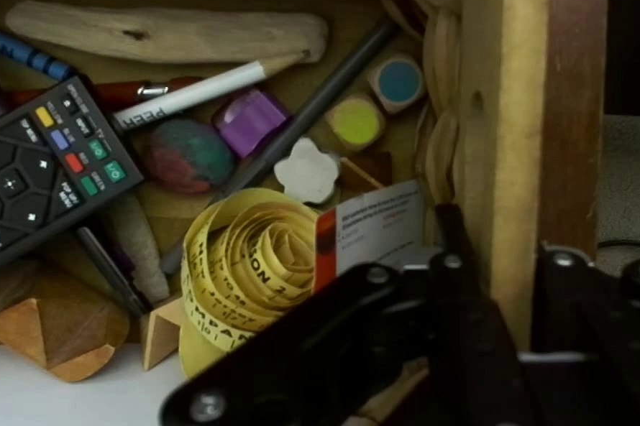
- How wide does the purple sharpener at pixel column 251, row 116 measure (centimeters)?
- Just about 2.6 centimeters.
